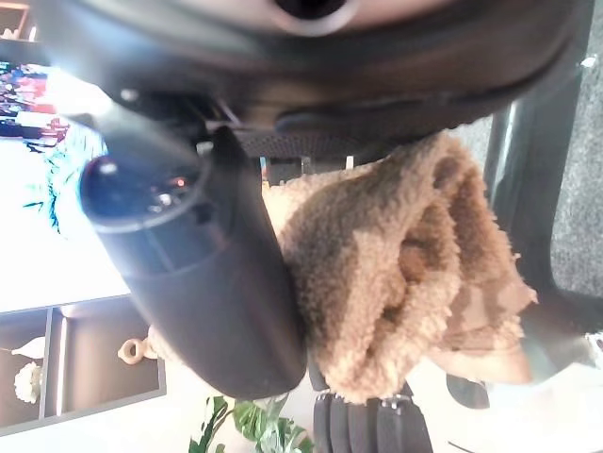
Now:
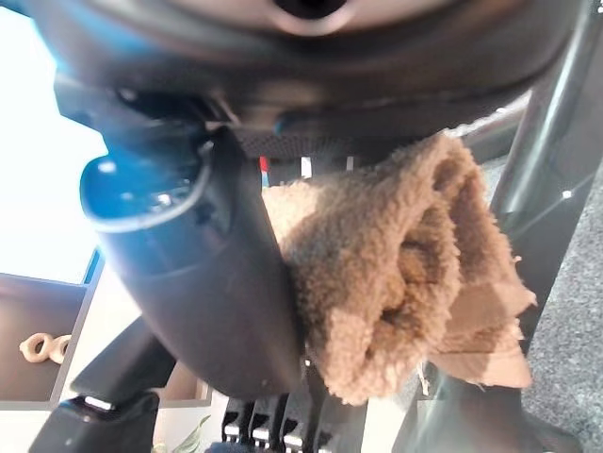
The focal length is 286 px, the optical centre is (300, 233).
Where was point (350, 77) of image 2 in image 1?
on the gripper
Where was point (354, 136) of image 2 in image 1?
on the gripper
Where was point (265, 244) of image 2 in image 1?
on the gripper
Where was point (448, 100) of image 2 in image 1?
on the gripper
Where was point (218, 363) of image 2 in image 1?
on the gripper
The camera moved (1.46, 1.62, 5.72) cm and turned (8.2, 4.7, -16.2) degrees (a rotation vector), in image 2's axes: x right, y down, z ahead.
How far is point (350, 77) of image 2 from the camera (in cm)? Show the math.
Same point in image 1: it moves with the camera, so can't triangulate
Estimated depth ≈ 5.0 cm
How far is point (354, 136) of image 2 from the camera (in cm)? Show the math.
Same point in image 1: it moves with the camera, so can't triangulate
Estimated depth ≈ 6.3 cm
